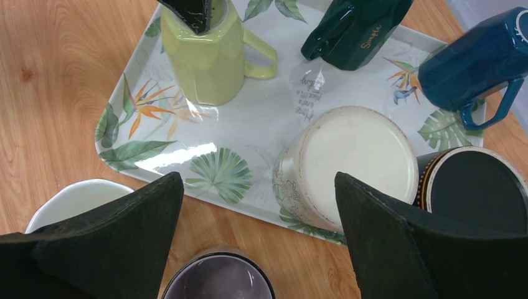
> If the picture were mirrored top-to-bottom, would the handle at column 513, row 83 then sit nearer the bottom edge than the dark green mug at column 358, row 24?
no
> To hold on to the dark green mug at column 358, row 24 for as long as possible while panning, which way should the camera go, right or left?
right
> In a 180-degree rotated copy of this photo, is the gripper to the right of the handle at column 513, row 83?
yes
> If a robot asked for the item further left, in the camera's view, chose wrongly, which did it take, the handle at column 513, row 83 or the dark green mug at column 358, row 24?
the handle
